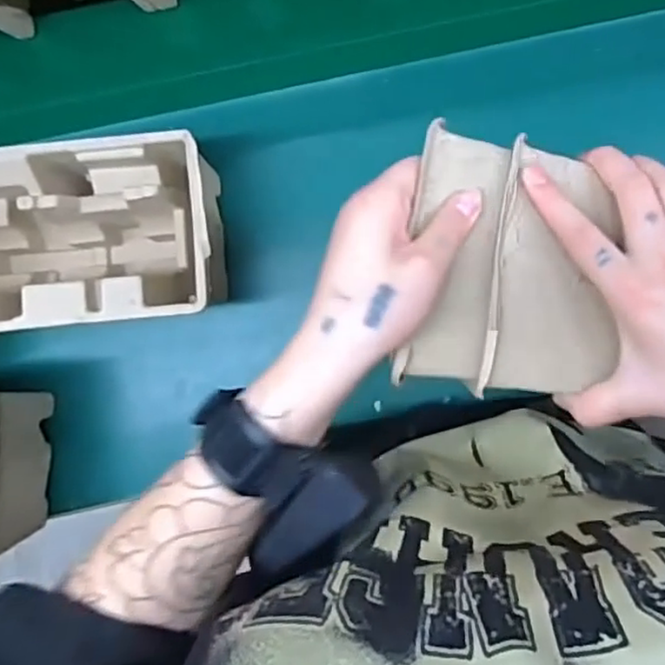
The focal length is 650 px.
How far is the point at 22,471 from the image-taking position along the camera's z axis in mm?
605

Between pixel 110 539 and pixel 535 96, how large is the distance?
21.44 inches

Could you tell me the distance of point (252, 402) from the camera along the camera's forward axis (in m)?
0.325

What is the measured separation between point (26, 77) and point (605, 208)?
2.009 feet

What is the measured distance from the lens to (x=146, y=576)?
0.330 m

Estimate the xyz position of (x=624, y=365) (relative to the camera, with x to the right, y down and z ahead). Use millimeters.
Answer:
(151, 17, 322)

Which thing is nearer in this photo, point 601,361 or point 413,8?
point 601,361

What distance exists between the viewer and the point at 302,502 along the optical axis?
0.325m

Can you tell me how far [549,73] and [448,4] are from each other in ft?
0.443

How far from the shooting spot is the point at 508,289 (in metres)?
0.338

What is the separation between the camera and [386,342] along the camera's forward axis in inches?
12.13

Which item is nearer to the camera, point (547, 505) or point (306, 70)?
point (547, 505)

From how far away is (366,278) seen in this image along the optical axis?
309mm

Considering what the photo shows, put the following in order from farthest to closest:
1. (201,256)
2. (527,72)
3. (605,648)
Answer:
(527,72)
(201,256)
(605,648)

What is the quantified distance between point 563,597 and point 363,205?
0.623 ft

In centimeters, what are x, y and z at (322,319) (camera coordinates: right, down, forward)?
(-0.3, -0.7, 31.5)

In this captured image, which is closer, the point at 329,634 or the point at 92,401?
the point at 329,634

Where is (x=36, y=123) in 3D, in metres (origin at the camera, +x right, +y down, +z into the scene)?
(-0.307, -0.224, 0.727)

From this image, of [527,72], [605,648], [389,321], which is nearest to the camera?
[605,648]

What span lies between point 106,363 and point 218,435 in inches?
14.03

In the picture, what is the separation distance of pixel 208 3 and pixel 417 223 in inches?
17.62

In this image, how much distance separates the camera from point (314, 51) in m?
0.696

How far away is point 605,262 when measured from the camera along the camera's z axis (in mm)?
309
